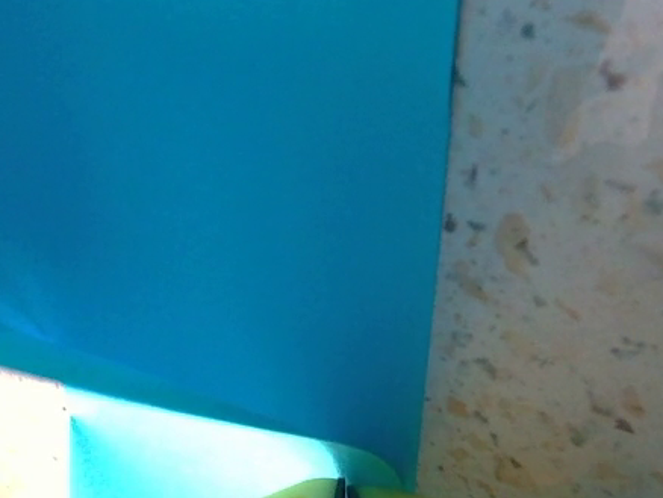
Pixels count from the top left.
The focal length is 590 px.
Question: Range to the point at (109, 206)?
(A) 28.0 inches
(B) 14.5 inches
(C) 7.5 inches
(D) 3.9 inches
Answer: D

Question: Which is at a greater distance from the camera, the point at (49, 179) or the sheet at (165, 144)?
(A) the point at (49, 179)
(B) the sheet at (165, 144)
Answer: A

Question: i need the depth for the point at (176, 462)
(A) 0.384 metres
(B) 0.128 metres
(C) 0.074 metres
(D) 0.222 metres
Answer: B

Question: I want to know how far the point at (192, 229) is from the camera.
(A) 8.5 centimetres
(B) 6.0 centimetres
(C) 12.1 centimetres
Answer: A

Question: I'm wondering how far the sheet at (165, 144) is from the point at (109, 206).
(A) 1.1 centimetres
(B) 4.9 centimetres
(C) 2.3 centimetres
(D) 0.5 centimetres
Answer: C

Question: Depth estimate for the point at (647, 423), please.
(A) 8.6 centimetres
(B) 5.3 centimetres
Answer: B

